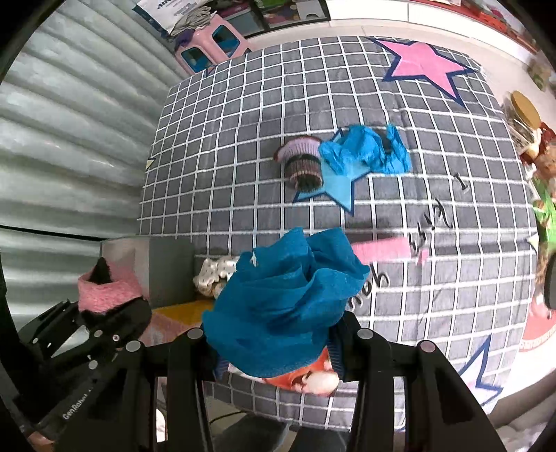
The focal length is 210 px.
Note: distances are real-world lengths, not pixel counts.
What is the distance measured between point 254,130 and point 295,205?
0.156 metres

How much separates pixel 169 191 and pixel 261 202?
0.715 feet

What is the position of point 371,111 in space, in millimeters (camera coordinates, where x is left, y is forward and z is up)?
(-145, 272, 197)

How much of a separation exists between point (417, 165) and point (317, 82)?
22.5cm

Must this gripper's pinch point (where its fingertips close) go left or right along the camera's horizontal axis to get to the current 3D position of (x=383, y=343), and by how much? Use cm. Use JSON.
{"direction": "right", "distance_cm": 3.8}

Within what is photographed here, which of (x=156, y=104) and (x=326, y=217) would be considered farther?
(x=156, y=104)

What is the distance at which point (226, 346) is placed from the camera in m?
0.070

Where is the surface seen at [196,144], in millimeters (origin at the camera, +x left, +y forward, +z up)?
(166, 382, 187)

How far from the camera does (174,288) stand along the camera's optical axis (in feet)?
0.983

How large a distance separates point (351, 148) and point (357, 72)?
0.622 feet

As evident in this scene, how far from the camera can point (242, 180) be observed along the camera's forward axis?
33.7 centimetres

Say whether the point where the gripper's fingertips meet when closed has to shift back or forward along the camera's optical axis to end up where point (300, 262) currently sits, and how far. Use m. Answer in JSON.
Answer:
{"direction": "back", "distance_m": 0.046}

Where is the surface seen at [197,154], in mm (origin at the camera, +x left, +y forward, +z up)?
(160, 377, 161)

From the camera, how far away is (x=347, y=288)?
78 mm

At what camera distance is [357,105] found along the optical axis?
0.922ft

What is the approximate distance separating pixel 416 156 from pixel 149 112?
3.981 ft

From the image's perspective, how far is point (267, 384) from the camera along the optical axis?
0.906 ft

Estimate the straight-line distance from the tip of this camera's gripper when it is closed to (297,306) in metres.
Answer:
0.058

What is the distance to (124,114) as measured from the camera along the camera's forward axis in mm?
706

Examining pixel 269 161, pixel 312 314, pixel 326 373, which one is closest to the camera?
pixel 312 314

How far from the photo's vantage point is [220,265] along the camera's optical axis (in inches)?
11.48

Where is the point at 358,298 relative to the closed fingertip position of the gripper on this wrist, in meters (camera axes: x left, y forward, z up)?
(-0.103, 0.131, -0.045)

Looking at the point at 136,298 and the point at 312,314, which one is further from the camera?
the point at 136,298

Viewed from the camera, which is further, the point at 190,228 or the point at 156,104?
the point at 156,104

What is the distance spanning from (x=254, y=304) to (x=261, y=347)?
0.016 meters

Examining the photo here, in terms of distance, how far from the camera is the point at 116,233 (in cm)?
75.7

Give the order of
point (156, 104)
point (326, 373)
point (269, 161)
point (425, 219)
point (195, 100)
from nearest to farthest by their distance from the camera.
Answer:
point (326, 373), point (425, 219), point (269, 161), point (195, 100), point (156, 104)
